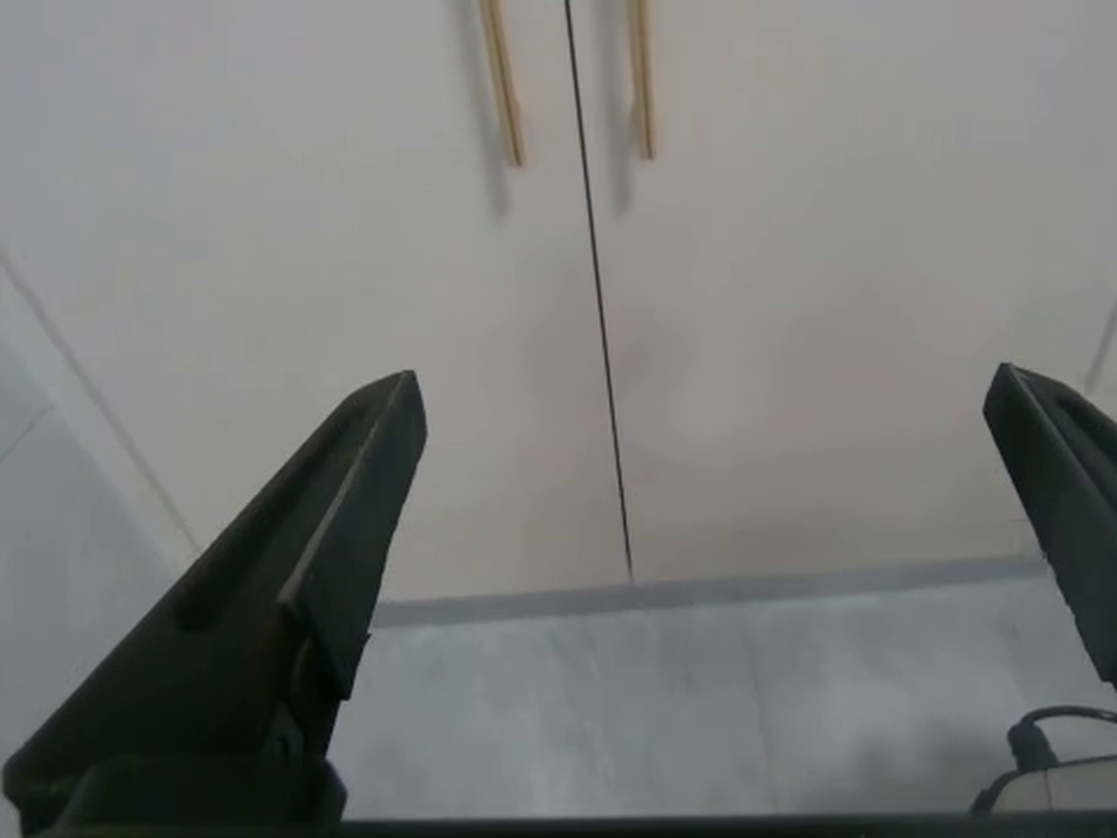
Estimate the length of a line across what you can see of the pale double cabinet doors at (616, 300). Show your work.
Physical size ≈ 80.4 cm
Endpoints: (33, 300), (1113, 300)
Apparent size = 1113 − 33 = 1080 px
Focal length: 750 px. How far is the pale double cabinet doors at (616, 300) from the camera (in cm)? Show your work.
Depth = focal length × physical size / apparent size = 750 × 80.4 / 1080 = 55.8 cm
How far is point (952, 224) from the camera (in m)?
0.542
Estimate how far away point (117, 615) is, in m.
0.618
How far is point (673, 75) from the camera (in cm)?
45.7
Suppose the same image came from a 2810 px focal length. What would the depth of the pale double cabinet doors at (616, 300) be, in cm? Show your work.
Depth = focal length × physical size / apparent size = 2810 × 80.4 / 1080 = 209.2 cm
